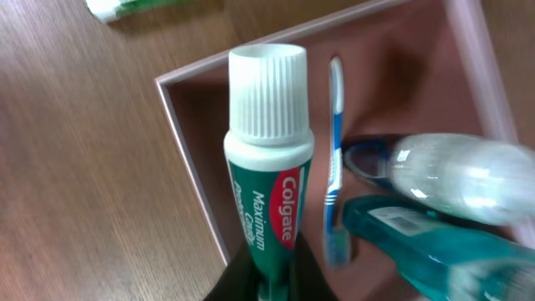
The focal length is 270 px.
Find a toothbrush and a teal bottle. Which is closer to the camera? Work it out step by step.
Toothbrush: pixel (337, 238), depth ≈ 25.2 cm
Teal bottle: pixel (463, 264), depth ≈ 12.5 cm
Compare the depths: 12.5 < 25.2
Closer to the camera: teal bottle
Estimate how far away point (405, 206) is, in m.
0.198
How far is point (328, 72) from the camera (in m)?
0.248
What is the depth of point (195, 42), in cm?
24.2
